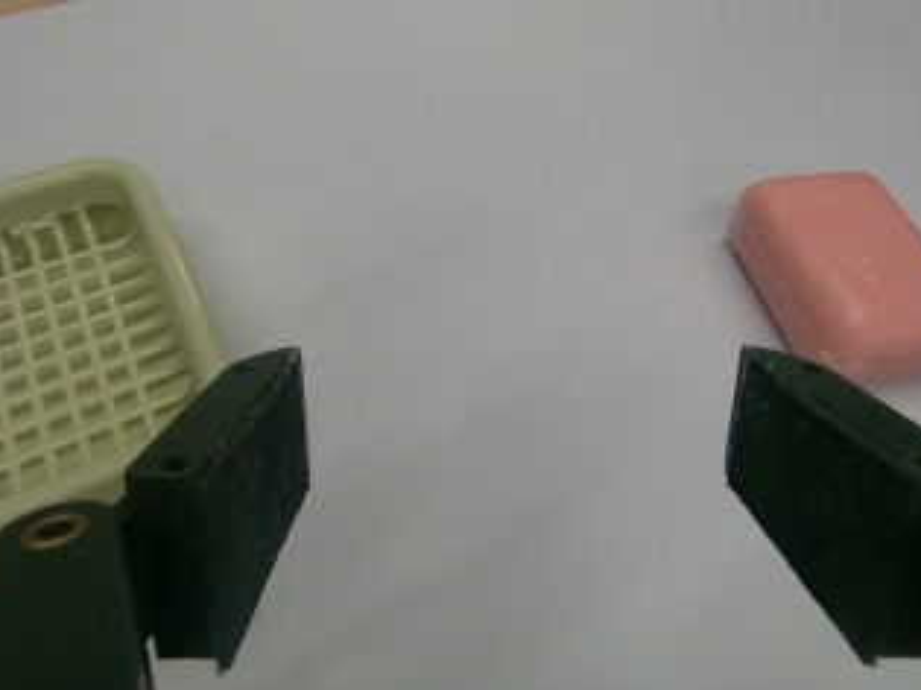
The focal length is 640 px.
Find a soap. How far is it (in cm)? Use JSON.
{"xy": [852, 279], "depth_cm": 19.9}
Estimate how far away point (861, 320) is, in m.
0.192
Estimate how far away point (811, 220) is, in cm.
21.4
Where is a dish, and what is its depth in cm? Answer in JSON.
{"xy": [21, 352], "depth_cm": 18.6}
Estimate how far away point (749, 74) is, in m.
0.313
